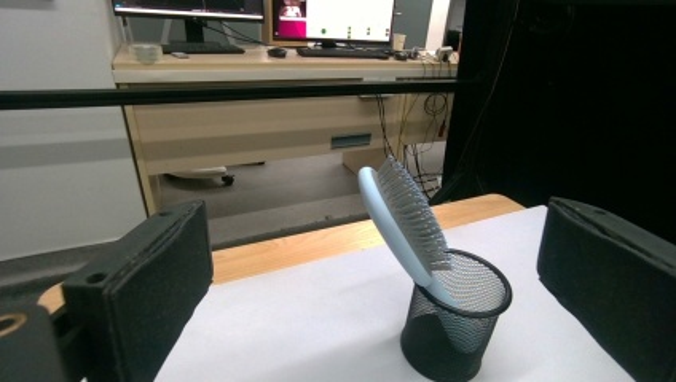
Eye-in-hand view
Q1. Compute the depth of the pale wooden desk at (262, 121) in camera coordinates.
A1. 1.435 m

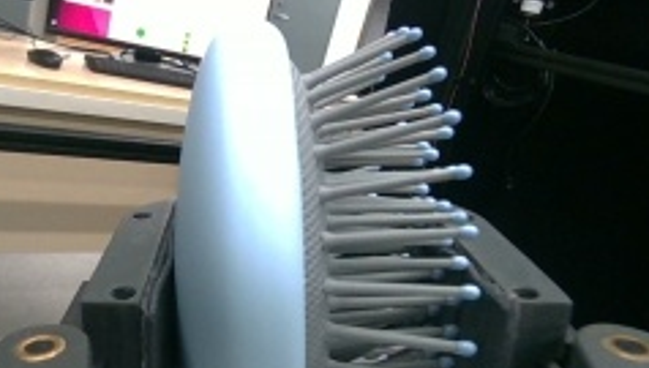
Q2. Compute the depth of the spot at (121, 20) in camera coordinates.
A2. 1.541 m

